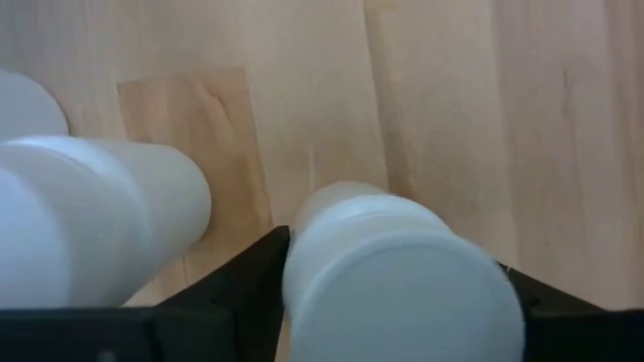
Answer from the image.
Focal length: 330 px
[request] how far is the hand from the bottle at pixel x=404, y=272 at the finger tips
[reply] 55 mm
